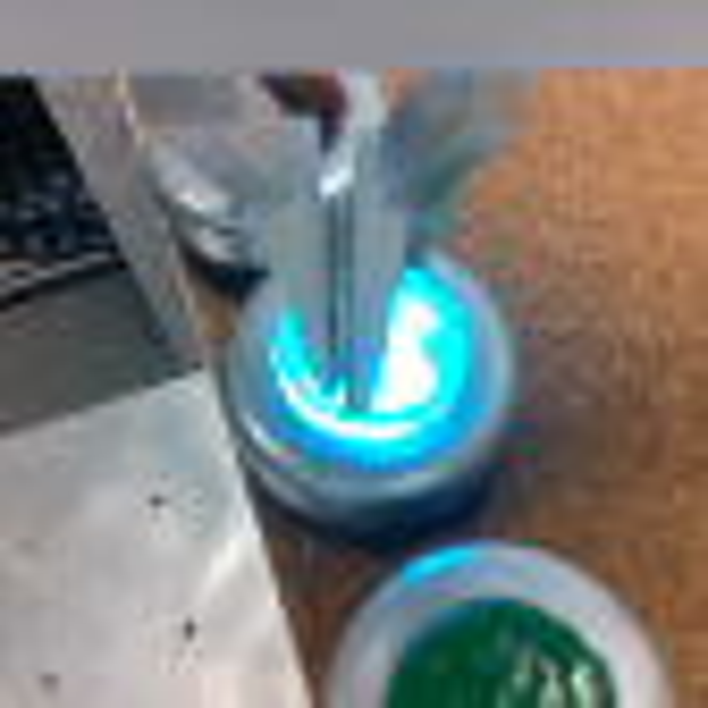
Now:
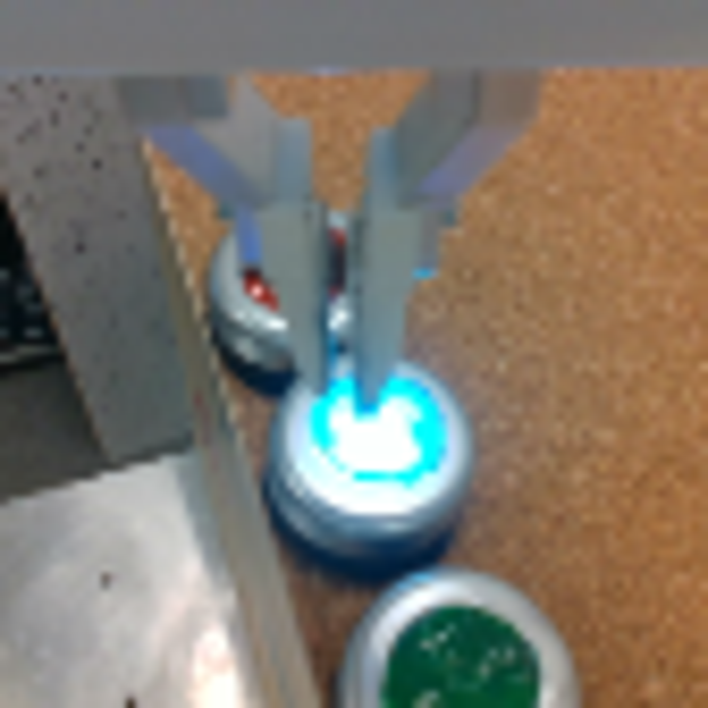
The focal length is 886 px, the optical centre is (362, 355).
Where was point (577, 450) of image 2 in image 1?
[671, 354]
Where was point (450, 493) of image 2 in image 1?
[482, 431]
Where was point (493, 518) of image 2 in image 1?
[552, 454]
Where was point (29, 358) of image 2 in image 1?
[96, 265]
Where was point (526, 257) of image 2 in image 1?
[597, 89]
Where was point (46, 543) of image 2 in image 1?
[91, 462]
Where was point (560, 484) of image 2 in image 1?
[648, 403]
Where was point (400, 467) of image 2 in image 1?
[405, 399]
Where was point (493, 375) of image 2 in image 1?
[551, 255]
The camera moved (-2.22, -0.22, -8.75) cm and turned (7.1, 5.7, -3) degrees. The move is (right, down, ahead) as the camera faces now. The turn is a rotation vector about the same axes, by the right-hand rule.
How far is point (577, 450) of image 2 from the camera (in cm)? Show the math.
Same point in image 1: (671, 354)
Lens distortion: small
With the camera's turn undone = (671, 354) rotated by (-7.1, -5.7, 3) degrees = (574, 476)
Parallax in y = 476 - 450 = 26 px
Pixels from centre = 476 - 355 = 121 px
Depth = (focal length * move down - pixels from centre * move ahead) / parallax = (886 * (-0.22) - 121 * (-8.75)) / 26 = (-194.92 - (-1058.75)) / 26 = 863.83 / 26 = 33.2 cm
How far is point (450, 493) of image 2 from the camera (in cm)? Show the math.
Same point in image 1: (482, 431)
Lens distortion: small
With the camera's turn undone = (482, 431) rotated by (-7.1, -5.7, 3) degrees = (387, 546)
Parallax in x = 387 - 450 = -63 px
Pixels from centre = 387 - 362 = 25 px
Depth = (focal length * move right - pixels from centre * move ahead) / parallax = (886 * (-2.22) - 25 * (-8.75)) / (-63) = (-1966.92 - (-218.75)) / (-63) = -1748.17 / (-63) = 27.7 cm
